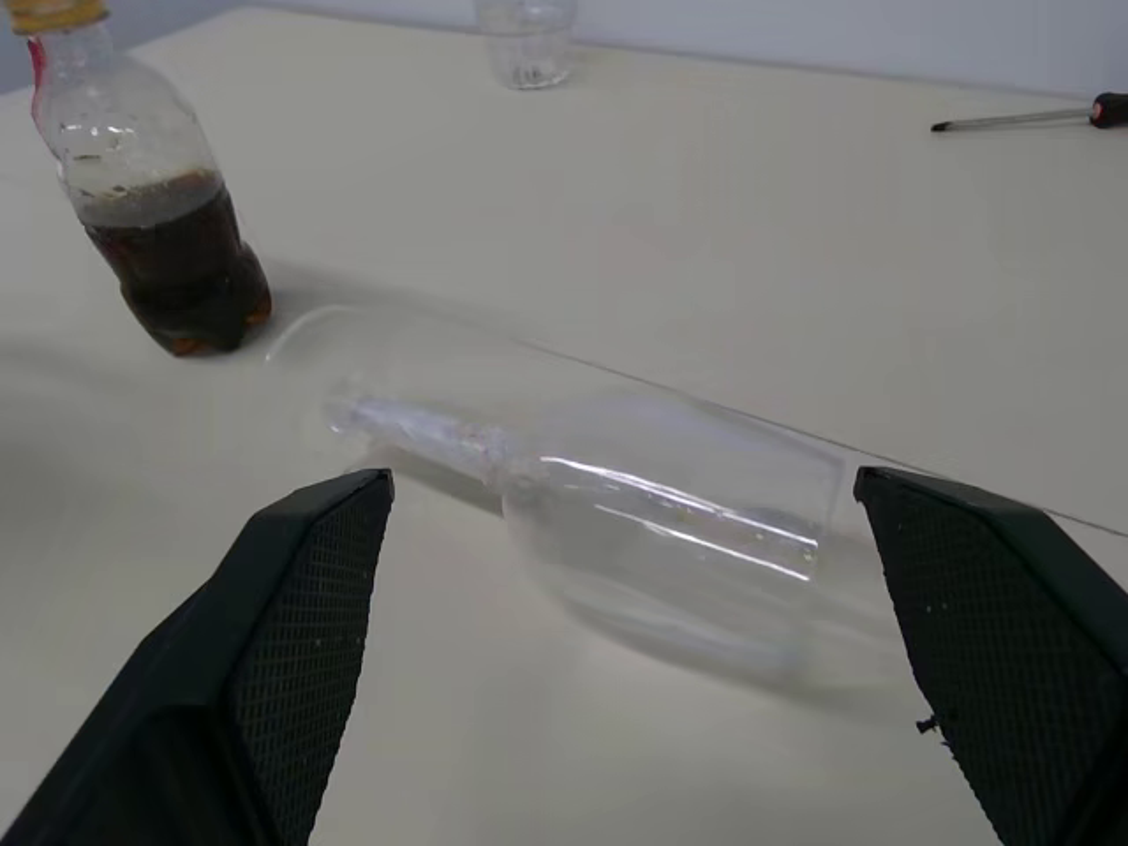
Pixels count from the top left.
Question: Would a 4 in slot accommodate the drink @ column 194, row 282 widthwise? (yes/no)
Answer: Yes.

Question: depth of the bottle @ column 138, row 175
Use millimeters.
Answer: 279

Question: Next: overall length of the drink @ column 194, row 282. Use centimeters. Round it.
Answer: 8

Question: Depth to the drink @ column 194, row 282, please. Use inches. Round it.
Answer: 12

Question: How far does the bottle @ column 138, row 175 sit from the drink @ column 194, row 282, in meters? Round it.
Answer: 0.05

